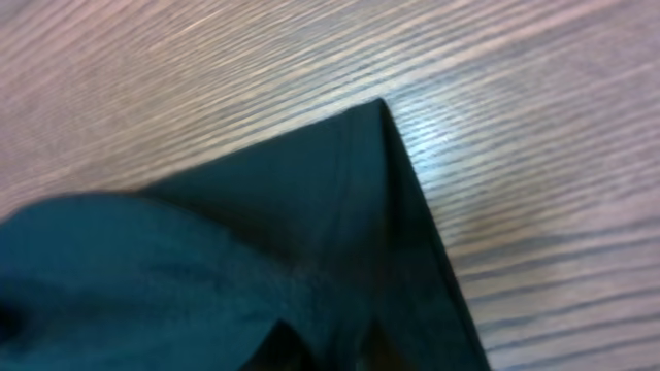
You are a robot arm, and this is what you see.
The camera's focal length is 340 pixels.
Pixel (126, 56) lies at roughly 8.6 in from the camera.
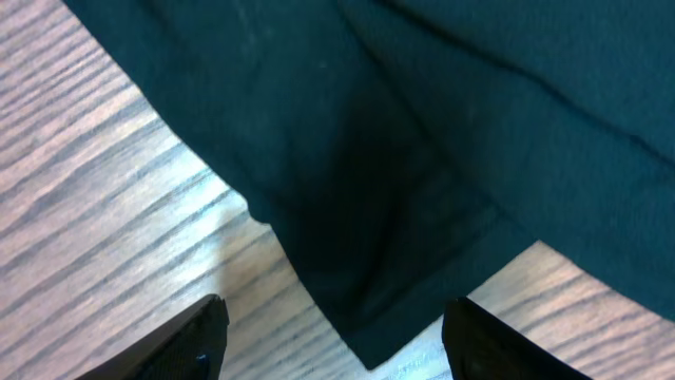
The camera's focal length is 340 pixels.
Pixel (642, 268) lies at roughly 4.8 in from the camera.
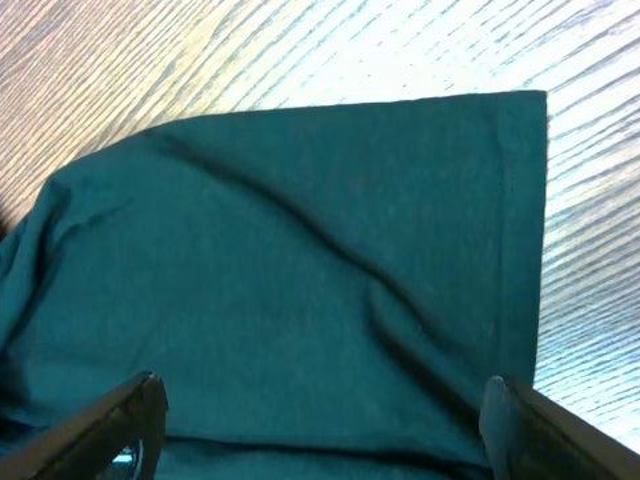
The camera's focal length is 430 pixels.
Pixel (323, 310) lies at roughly 9.2 in from the camera.
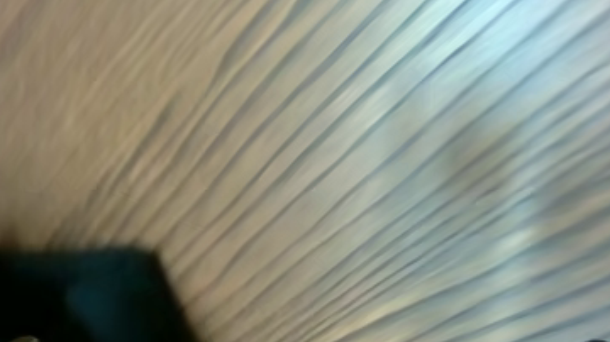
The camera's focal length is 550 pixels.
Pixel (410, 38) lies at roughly 7.3 in from the camera.
